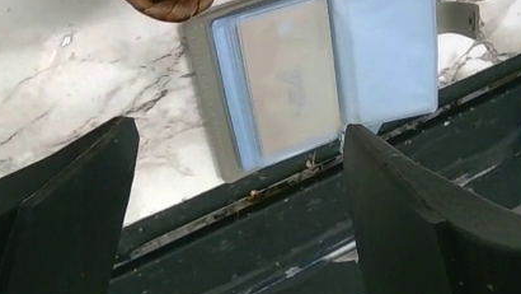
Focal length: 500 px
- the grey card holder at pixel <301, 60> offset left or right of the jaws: right: 3.2 cm
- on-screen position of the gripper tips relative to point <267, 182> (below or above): above
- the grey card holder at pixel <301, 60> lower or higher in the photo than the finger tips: higher
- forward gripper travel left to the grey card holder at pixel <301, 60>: 10.6 cm
